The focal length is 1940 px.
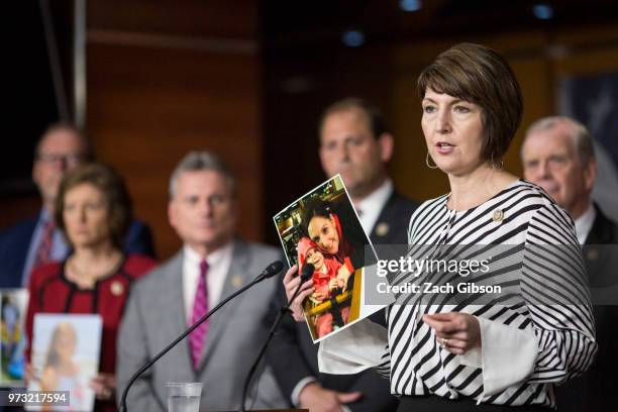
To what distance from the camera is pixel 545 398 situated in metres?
3.98

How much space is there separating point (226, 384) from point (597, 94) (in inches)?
158

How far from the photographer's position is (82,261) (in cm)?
769

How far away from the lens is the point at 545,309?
12.8ft

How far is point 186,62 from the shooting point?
1173 centimetres

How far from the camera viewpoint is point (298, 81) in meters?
12.0

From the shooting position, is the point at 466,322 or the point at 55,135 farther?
the point at 55,135

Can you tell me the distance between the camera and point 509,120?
421 cm

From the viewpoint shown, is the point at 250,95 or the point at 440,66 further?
the point at 250,95

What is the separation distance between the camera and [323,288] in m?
4.55

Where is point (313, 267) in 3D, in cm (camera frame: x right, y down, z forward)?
(1, 14, 455)

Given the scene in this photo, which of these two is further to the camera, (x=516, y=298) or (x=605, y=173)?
(x=605, y=173)

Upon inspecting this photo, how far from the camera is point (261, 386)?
22.7ft

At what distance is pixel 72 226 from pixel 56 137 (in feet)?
4.96

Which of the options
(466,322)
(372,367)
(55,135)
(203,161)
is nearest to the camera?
(466,322)

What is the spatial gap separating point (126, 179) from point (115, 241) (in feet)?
11.6

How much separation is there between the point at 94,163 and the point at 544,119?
2.23 meters

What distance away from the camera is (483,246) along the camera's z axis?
4138 millimetres

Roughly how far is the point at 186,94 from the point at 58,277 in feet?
13.6

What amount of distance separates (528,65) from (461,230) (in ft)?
20.6

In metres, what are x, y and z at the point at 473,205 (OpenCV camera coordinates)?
(0.36, 0.00, 4.24)

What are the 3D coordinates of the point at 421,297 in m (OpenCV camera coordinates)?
(0.25, 0.20, 4.31)

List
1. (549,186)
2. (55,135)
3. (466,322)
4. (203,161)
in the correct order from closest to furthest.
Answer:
(466,322)
(549,186)
(203,161)
(55,135)
